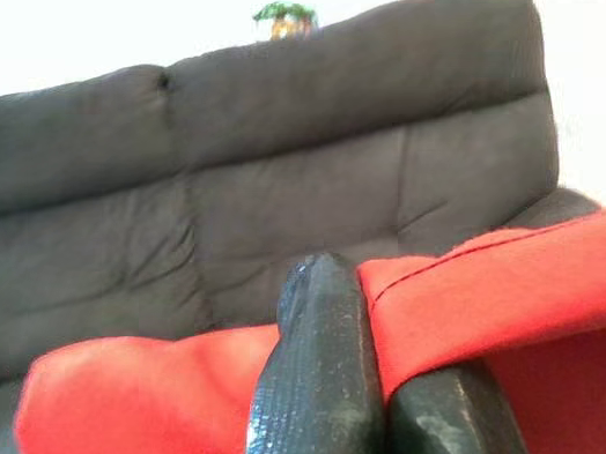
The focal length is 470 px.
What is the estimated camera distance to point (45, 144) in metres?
0.881

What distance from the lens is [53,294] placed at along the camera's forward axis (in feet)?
2.951

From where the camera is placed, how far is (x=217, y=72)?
0.851 meters

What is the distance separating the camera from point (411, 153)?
0.851 meters

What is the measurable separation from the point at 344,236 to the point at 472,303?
797 millimetres

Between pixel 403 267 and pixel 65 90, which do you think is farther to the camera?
pixel 65 90

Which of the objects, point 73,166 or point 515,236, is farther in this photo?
point 73,166

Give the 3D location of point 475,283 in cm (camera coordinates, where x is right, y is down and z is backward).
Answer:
(2.3, 0.8, -6.2)

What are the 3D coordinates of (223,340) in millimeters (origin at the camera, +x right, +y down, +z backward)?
(-18, 26, -107)

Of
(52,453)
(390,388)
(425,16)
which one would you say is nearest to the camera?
(390,388)

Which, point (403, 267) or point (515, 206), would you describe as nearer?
point (403, 267)

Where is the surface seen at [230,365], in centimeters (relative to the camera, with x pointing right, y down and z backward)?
(-1.5, 2.9, -9.6)

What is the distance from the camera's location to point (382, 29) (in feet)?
2.703

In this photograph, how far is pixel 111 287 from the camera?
897 mm

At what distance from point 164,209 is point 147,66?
0.273 meters

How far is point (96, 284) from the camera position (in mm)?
898

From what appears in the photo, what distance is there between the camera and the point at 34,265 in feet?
2.967

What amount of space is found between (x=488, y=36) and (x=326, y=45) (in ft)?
0.937

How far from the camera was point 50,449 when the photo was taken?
95mm

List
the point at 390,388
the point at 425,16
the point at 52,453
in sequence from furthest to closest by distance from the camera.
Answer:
the point at 425,16, the point at 52,453, the point at 390,388

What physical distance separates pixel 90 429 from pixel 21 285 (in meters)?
0.949

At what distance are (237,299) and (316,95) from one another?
402mm

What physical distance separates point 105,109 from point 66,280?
32.7cm
